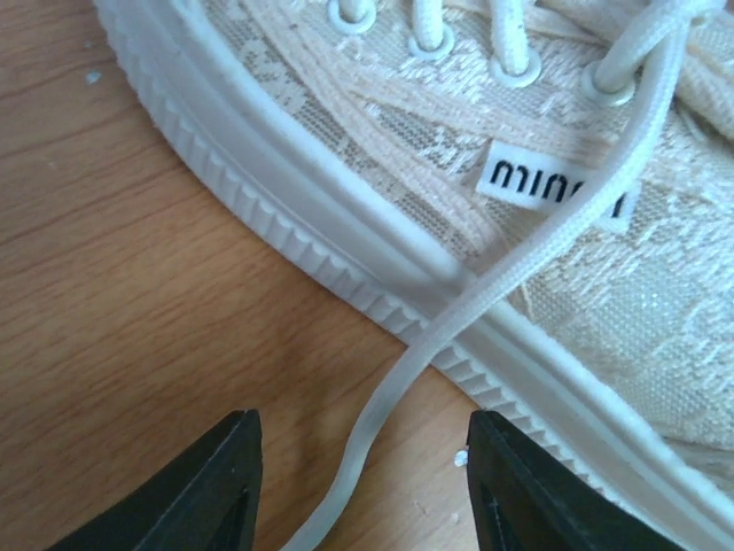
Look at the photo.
Question: camera to the spot at pixel <418, 287> distance pls
Use cm.
Answer: 8.9 centimeters

Question: camera to the spot at pixel <385, 35> distance pls
Use cm.
Answer: 8.3 centimeters

Question: camera to the spot at pixel <533, 334> distance pls
Use cm.
Answer: 8.2 centimeters

Question: camera to the spot at pixel <702, 409> distance pls
Use cm.
Answer: 7.5 centimeters

Question: camera to the spot at pixel <288, 241> distance pls
Use cm.
Answer: 10.6 centimeters

Question: camera to the spot at pixel <92, 349> distance pls
Use cm.
Answer: 10.4 centimeters

Question: What's the z-distance of the spot at pixel <437, 375> from the camera in cm?
Answer: 12.2 centimeters

Question: What's the 3D distance the spot at pixel <437, 375> to the spot at pixel <702, 409> in cm?
Answer: 6.0 centimeters

